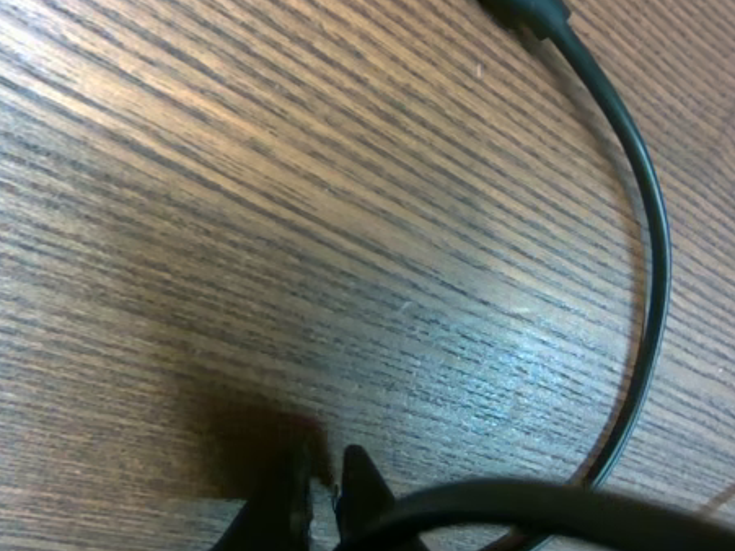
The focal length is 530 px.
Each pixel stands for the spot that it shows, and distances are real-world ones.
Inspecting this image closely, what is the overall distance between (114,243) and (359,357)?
46 mm

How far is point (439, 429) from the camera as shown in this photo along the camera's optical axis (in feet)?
0.356

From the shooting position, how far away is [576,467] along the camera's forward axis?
12.8 centimetres

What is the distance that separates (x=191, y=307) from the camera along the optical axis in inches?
3.27

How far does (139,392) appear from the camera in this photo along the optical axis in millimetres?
82

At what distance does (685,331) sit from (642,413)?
2.2 centimetres

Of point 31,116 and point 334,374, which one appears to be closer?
point 31,116

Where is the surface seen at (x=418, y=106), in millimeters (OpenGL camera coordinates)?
(9, 29, -93)

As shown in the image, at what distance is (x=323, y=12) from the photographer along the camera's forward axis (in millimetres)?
83

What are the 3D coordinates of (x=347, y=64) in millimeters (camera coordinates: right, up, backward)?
(-3, 34, -86)

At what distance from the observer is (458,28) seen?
3.68 inches

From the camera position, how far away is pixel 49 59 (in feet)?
0.226

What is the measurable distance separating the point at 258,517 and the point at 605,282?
9.0 centimetres

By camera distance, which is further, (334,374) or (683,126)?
(683,126)

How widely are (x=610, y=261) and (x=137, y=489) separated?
105 mm

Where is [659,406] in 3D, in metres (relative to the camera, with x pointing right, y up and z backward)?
(0.072, -0.033, -0.136)

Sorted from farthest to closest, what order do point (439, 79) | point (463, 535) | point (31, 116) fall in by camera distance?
point (463, 535) > point (439, 79) > point (31, 116)

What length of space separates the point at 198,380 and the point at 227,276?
0.060 feet

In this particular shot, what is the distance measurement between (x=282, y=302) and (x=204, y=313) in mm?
13

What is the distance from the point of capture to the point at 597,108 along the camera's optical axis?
0.359ft

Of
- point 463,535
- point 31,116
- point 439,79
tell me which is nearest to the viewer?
point 31,116

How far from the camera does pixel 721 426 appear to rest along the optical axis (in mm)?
148

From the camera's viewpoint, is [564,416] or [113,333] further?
[564,416]
